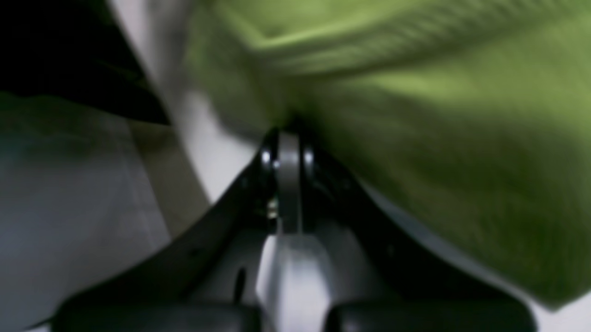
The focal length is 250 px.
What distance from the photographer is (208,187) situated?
0.180 metres

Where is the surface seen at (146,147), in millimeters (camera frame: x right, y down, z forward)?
(-795, -99, 1338)

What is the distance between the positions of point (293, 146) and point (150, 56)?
0.624 feet

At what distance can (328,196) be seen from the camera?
8.3 centimetres

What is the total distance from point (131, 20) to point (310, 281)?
0.267m

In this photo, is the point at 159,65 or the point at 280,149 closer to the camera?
the point at 280,149

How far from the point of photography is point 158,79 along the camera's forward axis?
0.208 meters

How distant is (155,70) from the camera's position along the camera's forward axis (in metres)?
0.210

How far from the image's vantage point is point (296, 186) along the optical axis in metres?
0.094

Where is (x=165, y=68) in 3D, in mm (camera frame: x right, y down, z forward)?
(-106, -80, 204)

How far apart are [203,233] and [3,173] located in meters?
1.246

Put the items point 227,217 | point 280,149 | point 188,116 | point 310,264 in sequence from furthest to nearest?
1. point 188,116
2. point 310,264
3. point 280,149
4. point 227,217

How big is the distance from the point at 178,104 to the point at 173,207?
1.179m

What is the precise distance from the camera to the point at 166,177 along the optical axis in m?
1.252

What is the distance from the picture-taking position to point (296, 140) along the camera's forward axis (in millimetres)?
100

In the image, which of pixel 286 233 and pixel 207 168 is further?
pixel 207 168

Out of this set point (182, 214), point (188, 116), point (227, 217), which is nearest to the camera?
point (227, 217)

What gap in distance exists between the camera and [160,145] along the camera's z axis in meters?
1.274

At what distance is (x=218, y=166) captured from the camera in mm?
174

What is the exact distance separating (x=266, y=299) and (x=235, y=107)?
0.115 m

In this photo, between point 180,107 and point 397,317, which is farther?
point 180,107

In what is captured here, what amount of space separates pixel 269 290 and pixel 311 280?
0.031 m

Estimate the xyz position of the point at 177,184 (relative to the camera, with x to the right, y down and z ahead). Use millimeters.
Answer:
(-567, 88, 1210)
